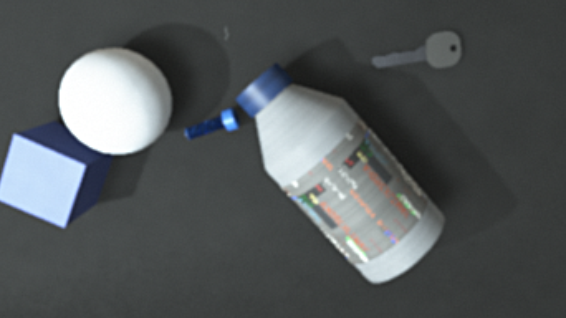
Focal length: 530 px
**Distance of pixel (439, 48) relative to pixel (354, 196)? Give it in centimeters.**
10.1

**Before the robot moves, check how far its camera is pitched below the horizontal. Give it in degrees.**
74

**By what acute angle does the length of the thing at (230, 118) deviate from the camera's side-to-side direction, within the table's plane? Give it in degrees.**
20

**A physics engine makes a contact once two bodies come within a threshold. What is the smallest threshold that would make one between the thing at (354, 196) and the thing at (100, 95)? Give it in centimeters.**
3.8

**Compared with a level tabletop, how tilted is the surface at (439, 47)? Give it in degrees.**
0

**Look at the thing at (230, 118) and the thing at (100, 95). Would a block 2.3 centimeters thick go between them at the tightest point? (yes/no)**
No

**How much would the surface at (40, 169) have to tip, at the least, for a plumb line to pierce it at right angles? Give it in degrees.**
0

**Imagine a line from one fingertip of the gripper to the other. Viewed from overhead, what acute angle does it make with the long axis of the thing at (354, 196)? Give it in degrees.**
49

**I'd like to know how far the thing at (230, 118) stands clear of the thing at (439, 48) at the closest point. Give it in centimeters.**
8.6

